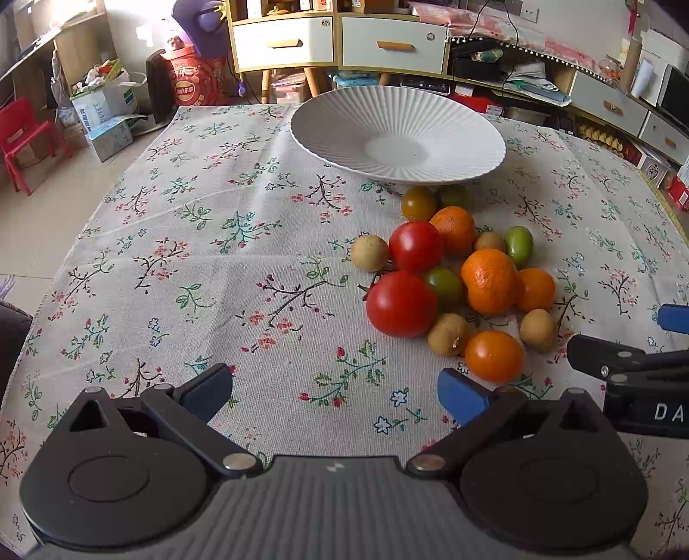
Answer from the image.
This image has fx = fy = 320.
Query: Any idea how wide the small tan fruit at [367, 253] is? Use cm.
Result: 2.5 cm
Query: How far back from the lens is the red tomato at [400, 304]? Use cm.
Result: Close to 17.1 cm.
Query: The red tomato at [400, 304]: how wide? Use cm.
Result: 4.1 cm wide.
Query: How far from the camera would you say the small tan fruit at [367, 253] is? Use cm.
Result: 20.5 cm, roughly.
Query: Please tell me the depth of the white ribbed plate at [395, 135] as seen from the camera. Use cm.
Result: Around 31.8 cm.
